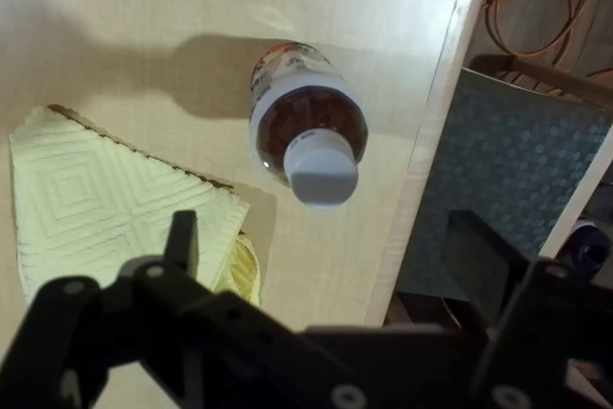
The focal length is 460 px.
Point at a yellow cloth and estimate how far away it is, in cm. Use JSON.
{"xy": [115, 202], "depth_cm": 40.1}
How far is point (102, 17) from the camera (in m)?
0.374
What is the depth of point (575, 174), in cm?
75.4
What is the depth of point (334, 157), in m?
0.203
